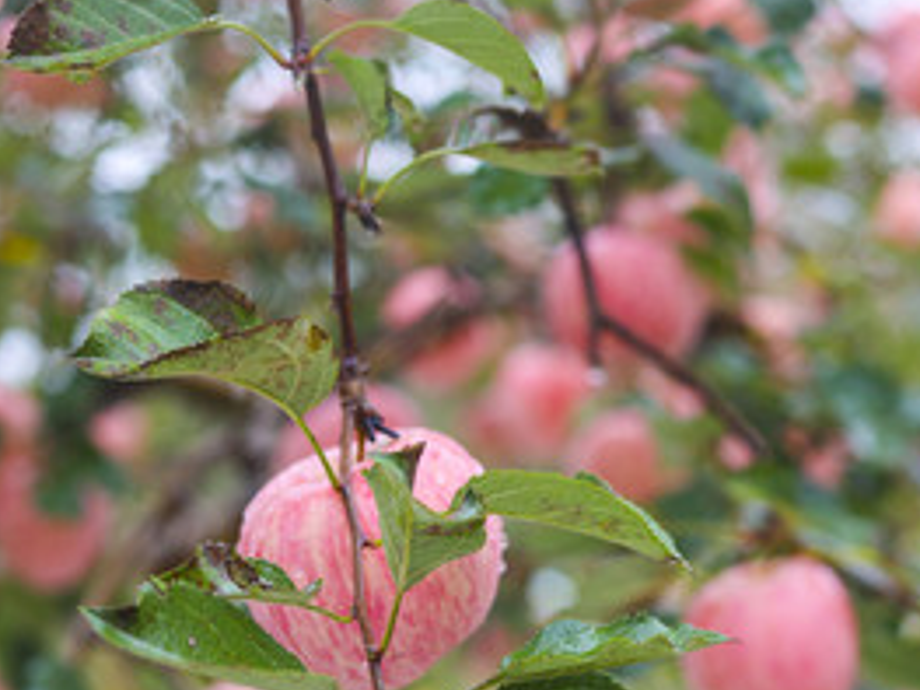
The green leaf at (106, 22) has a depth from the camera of 58.9 centimetres.
